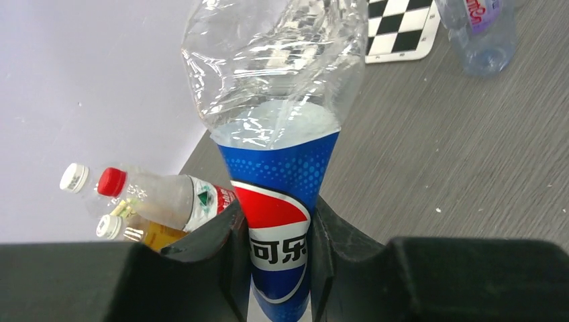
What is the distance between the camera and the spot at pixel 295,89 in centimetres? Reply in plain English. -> The depth is 9.0 centimeters.
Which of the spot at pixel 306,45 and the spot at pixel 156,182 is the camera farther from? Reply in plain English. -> That's the spot at pixel 156,182.
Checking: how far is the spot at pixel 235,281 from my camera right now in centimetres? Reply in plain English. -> Somewhere near 8.7 centimeters.
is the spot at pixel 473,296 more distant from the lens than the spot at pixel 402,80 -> No.
